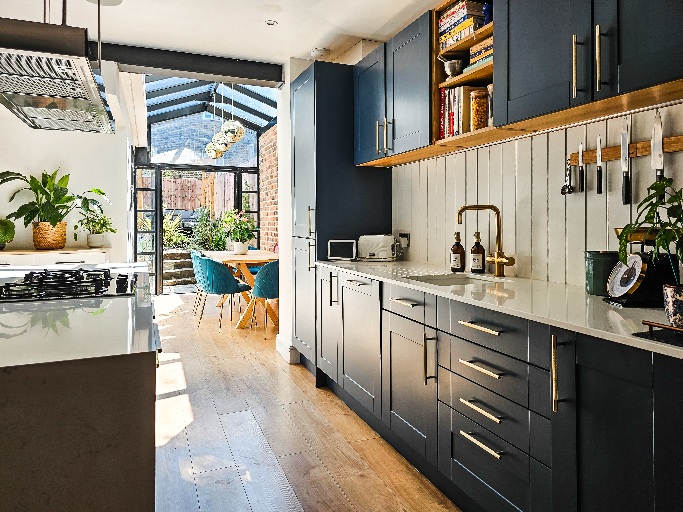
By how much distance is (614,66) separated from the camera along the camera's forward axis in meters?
1.53

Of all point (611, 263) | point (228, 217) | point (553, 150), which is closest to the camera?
point (611, 263)

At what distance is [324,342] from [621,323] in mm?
2138

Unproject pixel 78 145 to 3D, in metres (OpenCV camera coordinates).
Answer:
(-2.75, -1.16, 4.98)

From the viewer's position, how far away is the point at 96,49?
3268 millimetres

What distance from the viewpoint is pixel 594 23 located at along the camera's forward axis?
1.59 metres

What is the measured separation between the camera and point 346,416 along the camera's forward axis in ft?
9.27

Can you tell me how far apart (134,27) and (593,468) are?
3467 mm

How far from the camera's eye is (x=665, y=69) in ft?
4.54

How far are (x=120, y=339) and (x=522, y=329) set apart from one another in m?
1.15

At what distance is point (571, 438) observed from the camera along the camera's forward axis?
132cm

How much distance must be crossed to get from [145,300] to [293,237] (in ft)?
6.87

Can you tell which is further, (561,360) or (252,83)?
(252,83)

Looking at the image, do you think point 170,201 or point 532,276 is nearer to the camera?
point 532,276

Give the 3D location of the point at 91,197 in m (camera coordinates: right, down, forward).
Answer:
(-2.65, -0.63, 5.07)

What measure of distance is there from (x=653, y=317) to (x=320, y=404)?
6.89 feet

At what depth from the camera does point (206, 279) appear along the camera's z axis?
16.0 ft

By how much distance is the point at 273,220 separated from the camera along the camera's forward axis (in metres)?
7.18

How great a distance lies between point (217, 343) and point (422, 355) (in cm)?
286

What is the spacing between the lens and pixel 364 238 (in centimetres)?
331

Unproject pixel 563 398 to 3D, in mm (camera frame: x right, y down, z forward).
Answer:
(625, 403, 1346)

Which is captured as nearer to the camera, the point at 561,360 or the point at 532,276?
the point at 561,360

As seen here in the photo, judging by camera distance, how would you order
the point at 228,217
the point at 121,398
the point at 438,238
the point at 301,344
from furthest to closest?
1. the point at 228,217
2. the point at 301,344
3. the point at 438,238
4. the point at 121,398
